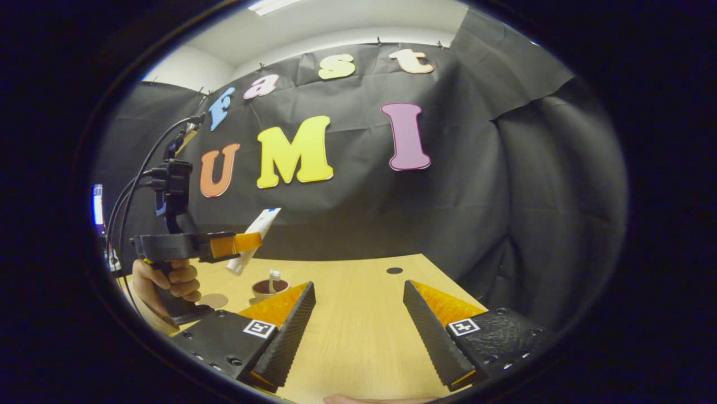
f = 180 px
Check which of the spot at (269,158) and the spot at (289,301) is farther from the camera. spot at (269,158)
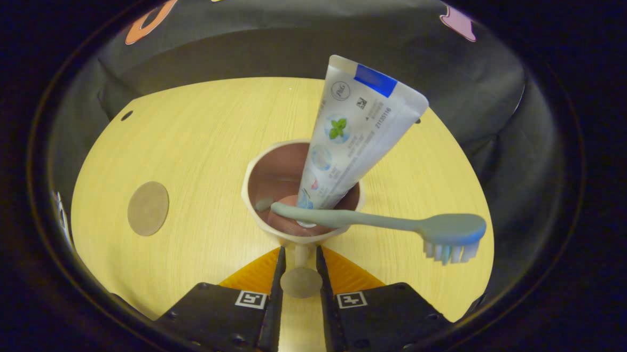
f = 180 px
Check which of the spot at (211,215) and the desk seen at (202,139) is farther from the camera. desk seen at (202,139)
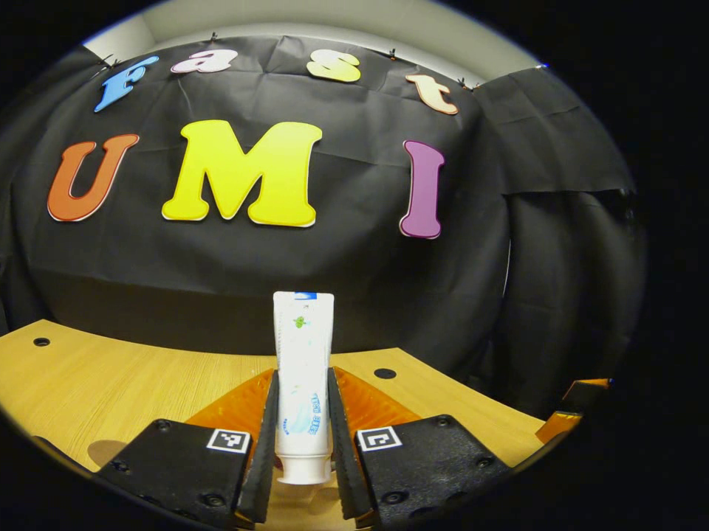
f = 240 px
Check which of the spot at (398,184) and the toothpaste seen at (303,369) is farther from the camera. spot at (398,184)
